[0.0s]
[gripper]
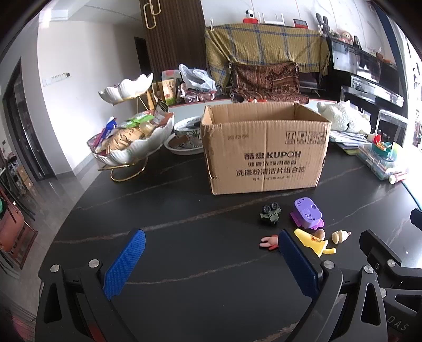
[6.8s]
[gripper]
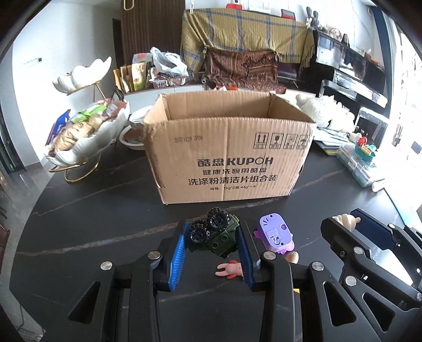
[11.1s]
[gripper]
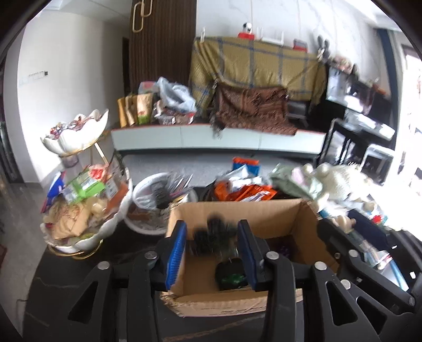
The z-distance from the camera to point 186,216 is 24.9 centimeters.
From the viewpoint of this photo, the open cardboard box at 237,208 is 24.5 centimeters away.
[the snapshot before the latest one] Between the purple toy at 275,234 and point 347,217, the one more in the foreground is point 347,217.
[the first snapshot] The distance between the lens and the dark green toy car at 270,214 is 25.7 centimeters.
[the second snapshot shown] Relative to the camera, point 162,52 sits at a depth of 117.0 centimeters.
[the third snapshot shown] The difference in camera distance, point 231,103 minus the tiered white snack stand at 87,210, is 104.4 centimeters.
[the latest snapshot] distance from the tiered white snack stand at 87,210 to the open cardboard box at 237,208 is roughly 30.1 centimeters
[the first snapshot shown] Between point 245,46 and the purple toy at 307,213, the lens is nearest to the purple toy at 307,213.
